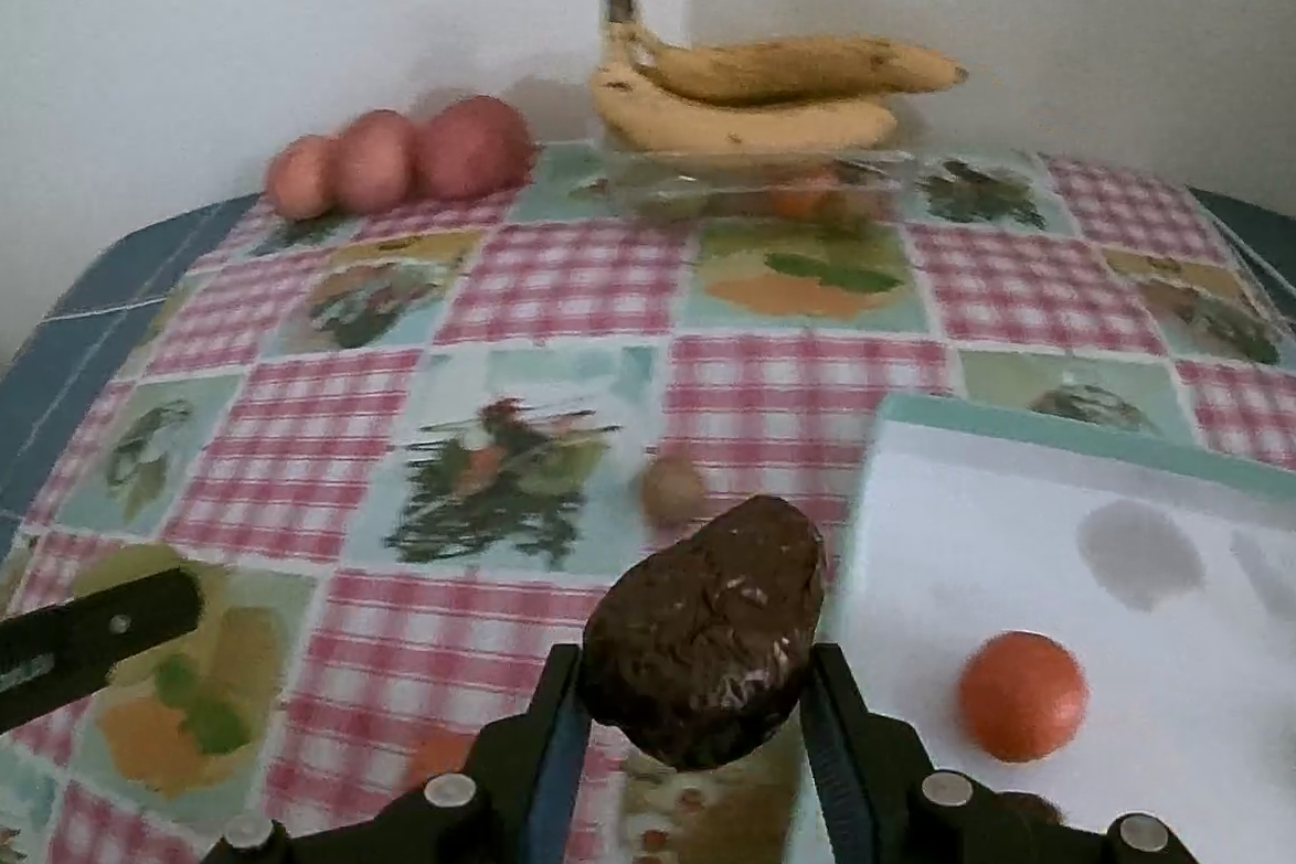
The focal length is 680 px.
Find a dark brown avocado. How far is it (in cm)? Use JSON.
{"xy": [710, 641], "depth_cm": 10.4}
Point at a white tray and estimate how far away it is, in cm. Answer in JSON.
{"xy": [1188, 504], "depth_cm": 22.6}
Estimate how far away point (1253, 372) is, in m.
0.26
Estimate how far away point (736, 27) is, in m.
0.40
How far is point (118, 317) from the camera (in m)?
0.42
